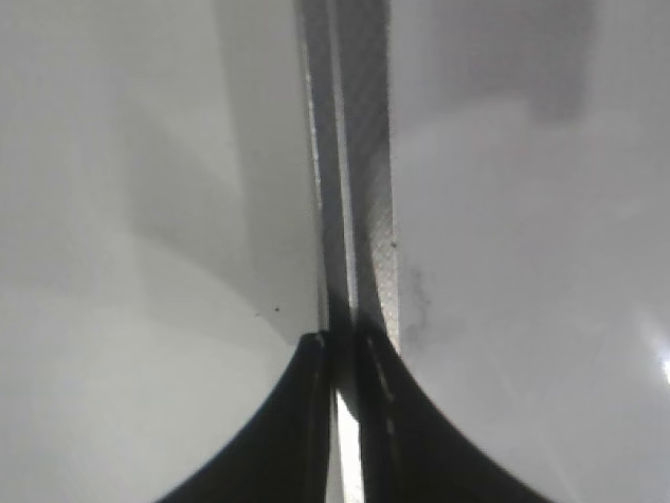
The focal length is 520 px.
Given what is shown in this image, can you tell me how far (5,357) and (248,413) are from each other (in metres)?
0.058

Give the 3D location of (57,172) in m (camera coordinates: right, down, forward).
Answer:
(-0.057, -0.016, 0.108)

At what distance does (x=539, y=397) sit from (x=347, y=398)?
2.07 inches

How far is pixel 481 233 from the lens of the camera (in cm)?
11.7

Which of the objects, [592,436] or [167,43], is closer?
[167,43]

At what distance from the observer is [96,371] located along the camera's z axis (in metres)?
0.127

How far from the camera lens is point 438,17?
98mm

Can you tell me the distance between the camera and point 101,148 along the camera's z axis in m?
0.108

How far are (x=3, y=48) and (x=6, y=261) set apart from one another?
0.044m

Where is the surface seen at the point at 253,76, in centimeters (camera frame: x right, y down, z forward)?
(-1.6, -3.5, 10.4)

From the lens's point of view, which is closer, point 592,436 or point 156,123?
point 156,123

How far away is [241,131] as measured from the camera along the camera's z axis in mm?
109

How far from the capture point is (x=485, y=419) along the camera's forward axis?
14.0cm

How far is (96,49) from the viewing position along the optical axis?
0.102m

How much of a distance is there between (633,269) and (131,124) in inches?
4.72

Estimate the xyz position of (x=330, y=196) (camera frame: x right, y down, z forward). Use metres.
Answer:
(-0.001, -0.012, 0.108)

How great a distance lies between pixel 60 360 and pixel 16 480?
3.8 cm

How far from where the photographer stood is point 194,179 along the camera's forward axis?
111mm

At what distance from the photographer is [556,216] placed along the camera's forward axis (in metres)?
0.119
